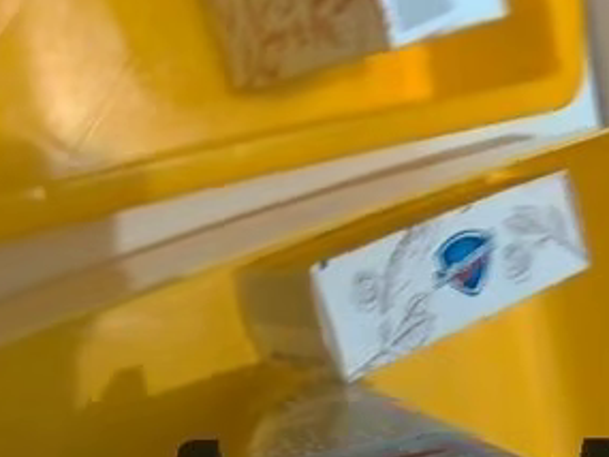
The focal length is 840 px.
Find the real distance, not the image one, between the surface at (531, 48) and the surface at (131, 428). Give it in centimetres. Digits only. 17.6
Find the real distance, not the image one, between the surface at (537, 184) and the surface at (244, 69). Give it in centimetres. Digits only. 9.7
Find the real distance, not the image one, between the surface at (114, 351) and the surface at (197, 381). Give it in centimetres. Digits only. 3.0
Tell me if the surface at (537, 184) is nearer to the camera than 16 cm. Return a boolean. false
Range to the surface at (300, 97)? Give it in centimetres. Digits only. 29.1
